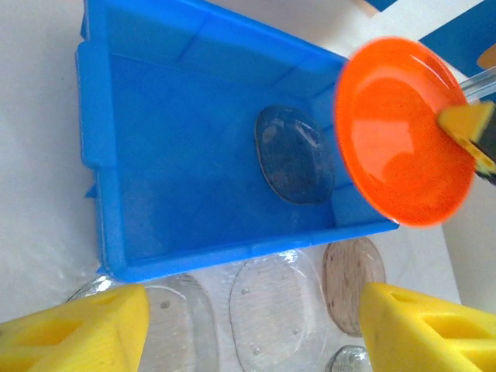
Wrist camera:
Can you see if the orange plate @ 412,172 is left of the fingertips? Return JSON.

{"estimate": false}

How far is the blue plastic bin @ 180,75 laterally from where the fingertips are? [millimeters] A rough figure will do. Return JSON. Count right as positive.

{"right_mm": -84}

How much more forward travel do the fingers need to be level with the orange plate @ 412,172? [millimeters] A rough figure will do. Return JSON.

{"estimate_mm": 167}

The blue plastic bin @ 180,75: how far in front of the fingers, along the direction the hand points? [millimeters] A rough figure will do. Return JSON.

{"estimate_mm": 309}

